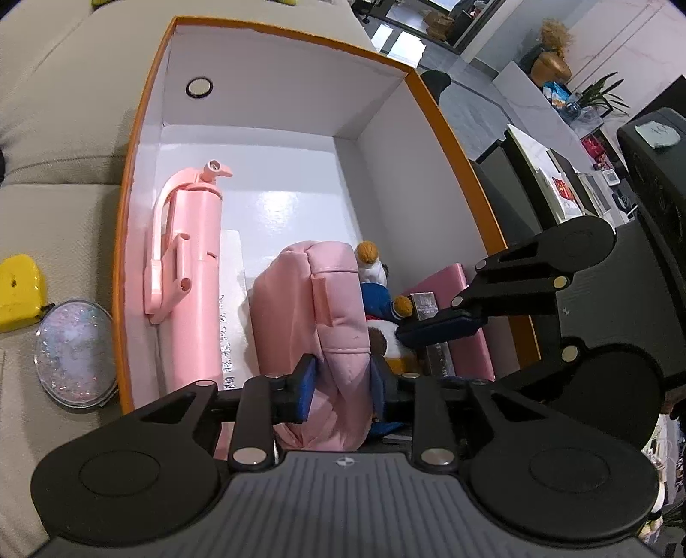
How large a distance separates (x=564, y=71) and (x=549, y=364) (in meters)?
2.73

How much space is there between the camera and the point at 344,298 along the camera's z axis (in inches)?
5.52

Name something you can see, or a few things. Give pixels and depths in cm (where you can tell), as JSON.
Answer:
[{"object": "yellow tape measure", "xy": [19, 292]}, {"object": "pink padded pouch", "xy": [317, 301], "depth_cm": 14.0}, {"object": "pink case", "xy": [462, 343]}, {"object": "glitter compact", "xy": [73, 356], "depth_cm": 13.8}, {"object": "handle", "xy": [155, 283], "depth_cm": 13.9}]

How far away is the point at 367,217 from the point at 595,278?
0.21 meters

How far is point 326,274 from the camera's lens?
5.56 inches

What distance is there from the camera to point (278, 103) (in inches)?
9.82

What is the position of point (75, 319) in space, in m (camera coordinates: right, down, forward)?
(-0.165, 0.016, 0.149)

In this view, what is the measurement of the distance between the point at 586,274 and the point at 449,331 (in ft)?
0.26

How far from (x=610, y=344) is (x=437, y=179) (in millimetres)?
190

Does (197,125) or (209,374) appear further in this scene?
(197,125)

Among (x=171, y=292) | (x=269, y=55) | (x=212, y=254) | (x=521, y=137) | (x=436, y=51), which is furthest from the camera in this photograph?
(x=436, y=51)

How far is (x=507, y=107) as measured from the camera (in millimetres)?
1975

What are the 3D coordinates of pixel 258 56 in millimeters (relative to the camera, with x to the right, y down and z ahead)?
(-65, -182, 193)

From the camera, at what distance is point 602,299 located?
0.10 m

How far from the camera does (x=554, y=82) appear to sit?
5.512ft

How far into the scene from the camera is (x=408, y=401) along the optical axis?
97 mm

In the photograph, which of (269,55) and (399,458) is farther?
(269,55)

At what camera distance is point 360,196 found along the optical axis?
0.981 ft
